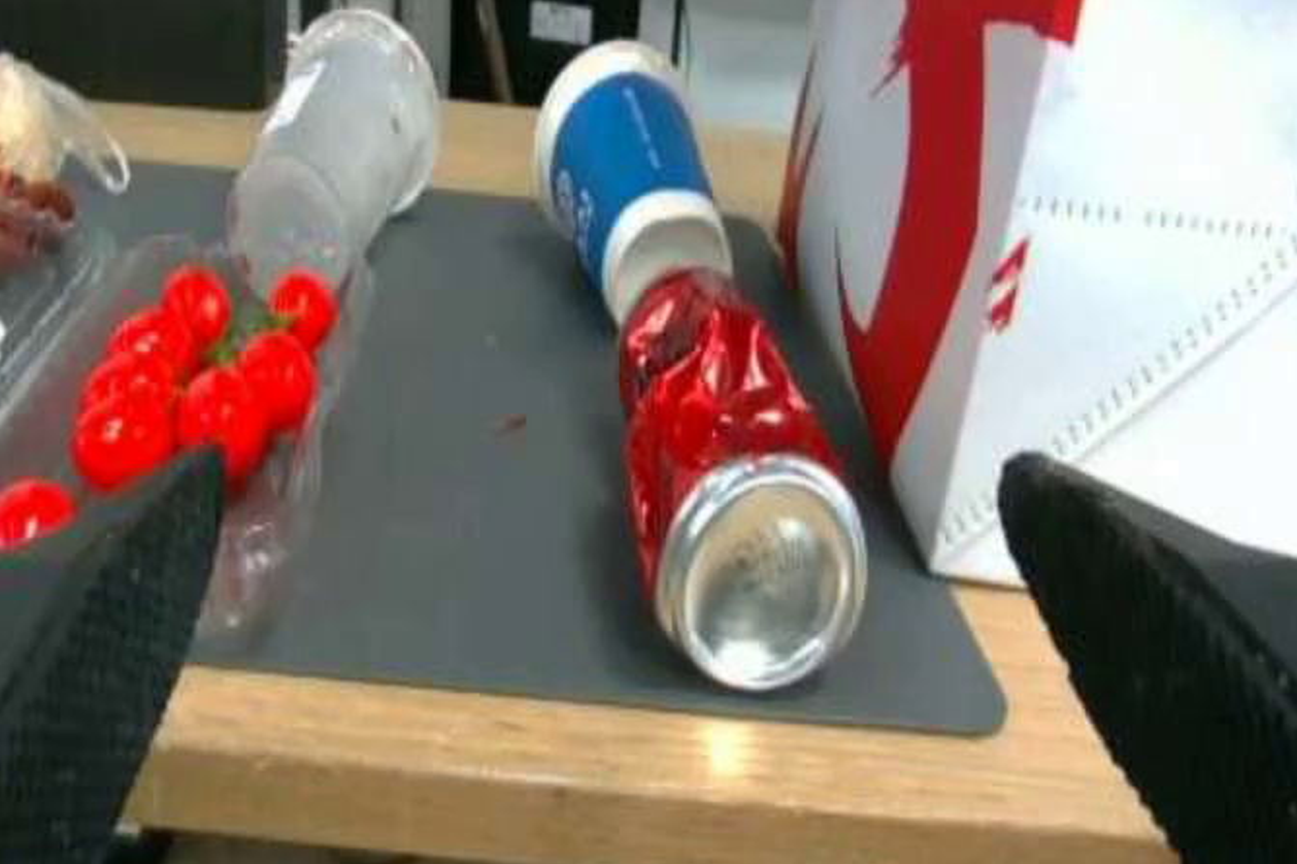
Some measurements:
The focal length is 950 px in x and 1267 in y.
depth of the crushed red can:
24.0 cm
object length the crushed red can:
13.0 cm
